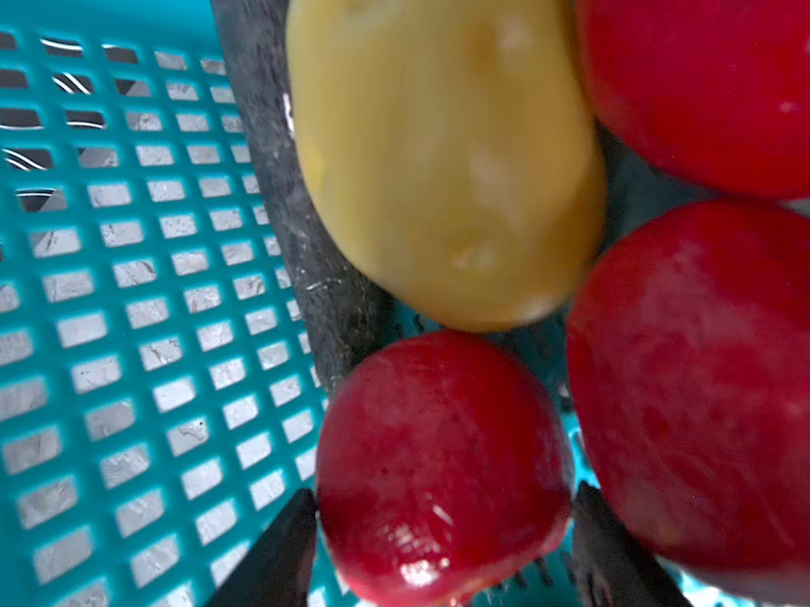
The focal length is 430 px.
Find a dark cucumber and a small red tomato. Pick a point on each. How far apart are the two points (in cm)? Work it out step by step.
Dark cucumber: pixel (278, 156), depth ≈ 12.1 cm
Small red tomato: pixel (438, 465), depth ≈ 7.8 cm
Gap in the image plane ≈ 7.7 cm
Depth gap = 12.1 − 7.8 = 4.3 cm
Total distance = √(gap in the image plane² + depth gap²) = √(7.7² + 4.3²) = 8.8 cm
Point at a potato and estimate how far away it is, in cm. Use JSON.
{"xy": [438, 110], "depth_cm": 7.5}
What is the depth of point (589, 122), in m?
0.081
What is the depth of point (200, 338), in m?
0.121
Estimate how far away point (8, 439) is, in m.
0.090
